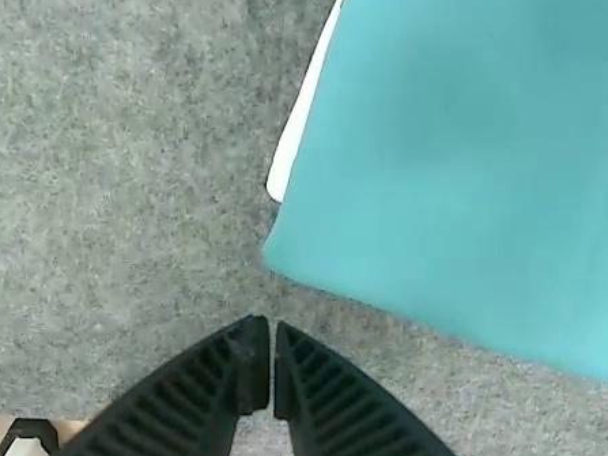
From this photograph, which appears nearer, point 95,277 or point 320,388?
point 320,388

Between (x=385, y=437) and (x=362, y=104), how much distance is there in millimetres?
93

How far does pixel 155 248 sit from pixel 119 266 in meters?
0.02

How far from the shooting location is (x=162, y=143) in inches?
8.70

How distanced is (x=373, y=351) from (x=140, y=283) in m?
0.10

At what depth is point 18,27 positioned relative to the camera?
0.21m

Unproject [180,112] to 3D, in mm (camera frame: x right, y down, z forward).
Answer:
(-44, -41, 217)

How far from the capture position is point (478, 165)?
17.4 cm

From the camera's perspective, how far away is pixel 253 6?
8.13 inches

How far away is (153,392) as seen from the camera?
0.10 metres

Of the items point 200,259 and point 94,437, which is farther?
point 200,259

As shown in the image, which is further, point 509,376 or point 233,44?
point 509,376

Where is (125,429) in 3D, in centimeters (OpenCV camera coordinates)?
(-2.7, 3.1, 9.4)

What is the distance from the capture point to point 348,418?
0.332ft

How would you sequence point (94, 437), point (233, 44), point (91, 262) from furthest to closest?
point (91, 262)
point (233, 44)
point (94, 437)

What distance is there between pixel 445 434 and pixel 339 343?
65 mm

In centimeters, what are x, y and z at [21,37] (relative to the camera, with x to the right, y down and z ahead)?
(-9.5, -6.4, 20.8)

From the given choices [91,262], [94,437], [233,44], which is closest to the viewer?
[94,437]

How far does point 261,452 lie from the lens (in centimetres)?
26.3

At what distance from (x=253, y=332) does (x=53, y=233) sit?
0.14 metres

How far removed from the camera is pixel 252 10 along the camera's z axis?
0.21 m

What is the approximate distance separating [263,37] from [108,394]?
0.501 feet

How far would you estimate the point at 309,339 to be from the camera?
0.408 feet
